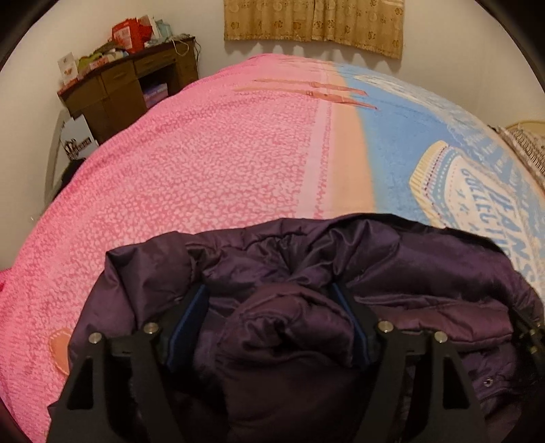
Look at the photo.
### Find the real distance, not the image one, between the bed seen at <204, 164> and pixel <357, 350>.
About 18.3 cm.

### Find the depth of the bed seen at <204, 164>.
About 18.2 cm.

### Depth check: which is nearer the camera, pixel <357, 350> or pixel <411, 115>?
Pixel <357, 350>.

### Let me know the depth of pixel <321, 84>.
About 38.4 cm.

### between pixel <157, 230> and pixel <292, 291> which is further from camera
Pixel <157, 230>.

